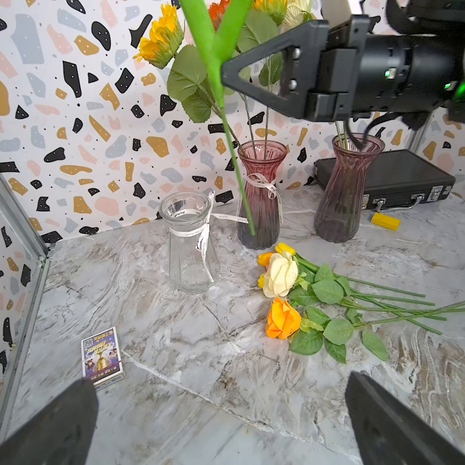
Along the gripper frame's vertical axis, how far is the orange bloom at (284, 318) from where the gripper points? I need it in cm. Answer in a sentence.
In the gripper's own frame, the vertical correction needed to align with the orange bloom at (284, 318) is 22.5 centimetres down.
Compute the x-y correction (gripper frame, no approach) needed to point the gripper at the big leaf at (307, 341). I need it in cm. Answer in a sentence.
To line the gripper up with the big leaf at (307, 341) in its own frame, it should move 14.9 centimetres right and 25.9 centimetres down.
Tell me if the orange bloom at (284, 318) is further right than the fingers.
Yes
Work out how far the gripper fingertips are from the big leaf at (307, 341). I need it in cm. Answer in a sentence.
The gap from the gripper tips to the big leaf at (307, 341) is around 40.1 centimetres.
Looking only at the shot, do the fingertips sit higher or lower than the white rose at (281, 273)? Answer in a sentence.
In the shot, the fingertips appear lower than the white rose at (281, 273).
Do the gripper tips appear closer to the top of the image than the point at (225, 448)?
Yes.
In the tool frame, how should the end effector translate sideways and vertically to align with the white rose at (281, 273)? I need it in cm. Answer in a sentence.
To center the white rose at (281, 273) on the tool axis, the gripper moves 11.0 centimetres right and 17.6 centimetres down.
